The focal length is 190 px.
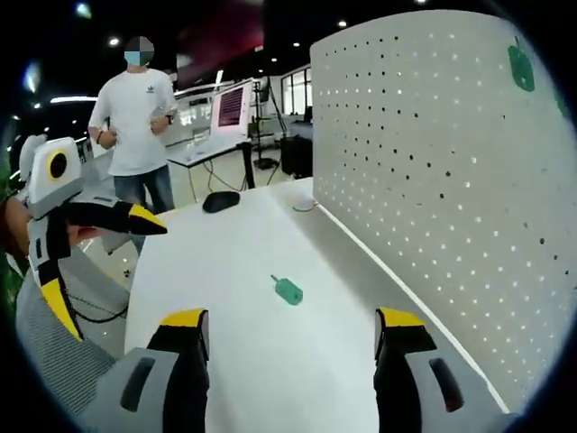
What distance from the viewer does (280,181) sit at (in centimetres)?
258.3

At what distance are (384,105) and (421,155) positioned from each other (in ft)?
0.27

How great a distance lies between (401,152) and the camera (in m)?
0.19

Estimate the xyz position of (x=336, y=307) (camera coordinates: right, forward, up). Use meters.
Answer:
(0.059, 0.229, -0.110)

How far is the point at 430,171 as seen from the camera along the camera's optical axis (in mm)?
162

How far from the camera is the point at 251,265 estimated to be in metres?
0.30

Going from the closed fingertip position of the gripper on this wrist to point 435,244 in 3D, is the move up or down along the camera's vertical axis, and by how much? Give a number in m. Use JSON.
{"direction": "up", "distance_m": 0.031}

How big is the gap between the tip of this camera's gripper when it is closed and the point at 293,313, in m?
0.12

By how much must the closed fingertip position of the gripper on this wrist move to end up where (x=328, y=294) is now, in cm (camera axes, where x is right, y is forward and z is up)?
(4.0, 12.0, -4.3)

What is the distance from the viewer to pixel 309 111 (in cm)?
244.9

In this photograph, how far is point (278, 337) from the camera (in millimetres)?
197

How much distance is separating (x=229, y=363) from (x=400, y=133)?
1.103 ft

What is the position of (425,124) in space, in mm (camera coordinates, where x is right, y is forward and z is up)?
(143, 145, 105)

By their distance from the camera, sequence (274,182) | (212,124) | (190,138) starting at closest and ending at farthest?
(212,124) < (274,182) < (190,138)

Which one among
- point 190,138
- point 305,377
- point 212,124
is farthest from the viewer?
point 190,138

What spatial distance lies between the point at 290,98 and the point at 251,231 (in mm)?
5674

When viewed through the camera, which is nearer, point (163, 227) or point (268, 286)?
point (163, 227)

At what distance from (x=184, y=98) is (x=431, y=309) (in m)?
6.53

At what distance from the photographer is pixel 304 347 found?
0.609ft

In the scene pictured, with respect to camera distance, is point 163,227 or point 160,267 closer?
point 163,227

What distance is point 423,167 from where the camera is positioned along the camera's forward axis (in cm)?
16.9

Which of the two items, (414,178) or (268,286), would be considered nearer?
(414,178)

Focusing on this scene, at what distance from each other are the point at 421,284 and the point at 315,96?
37.5 centimetres

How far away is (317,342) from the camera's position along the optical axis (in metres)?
0.19

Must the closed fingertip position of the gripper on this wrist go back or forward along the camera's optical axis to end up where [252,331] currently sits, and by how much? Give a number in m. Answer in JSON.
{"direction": "forward", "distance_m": 0.077}

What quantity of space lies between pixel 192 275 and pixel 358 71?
0.41m

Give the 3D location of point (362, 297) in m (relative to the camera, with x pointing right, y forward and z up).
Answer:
(0.099, 0.238, -0.103)
